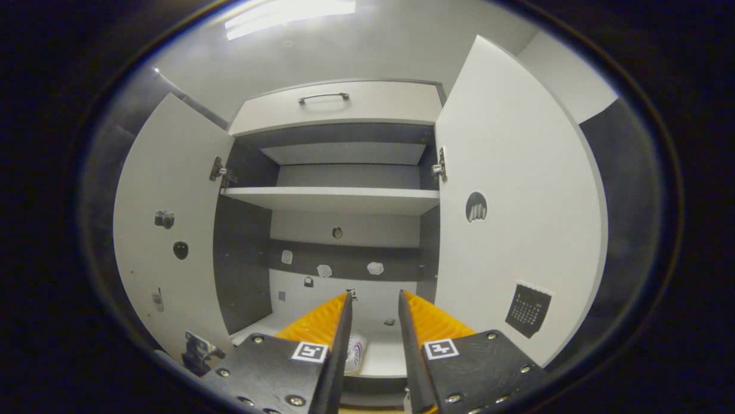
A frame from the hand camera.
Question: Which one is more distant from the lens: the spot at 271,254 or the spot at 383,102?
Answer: The spot at 271,254.

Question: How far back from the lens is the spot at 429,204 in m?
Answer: Around 0.401m.

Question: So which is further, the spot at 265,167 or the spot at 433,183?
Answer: The spot at 265,167.

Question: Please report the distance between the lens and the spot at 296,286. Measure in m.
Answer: Around 0.566m.

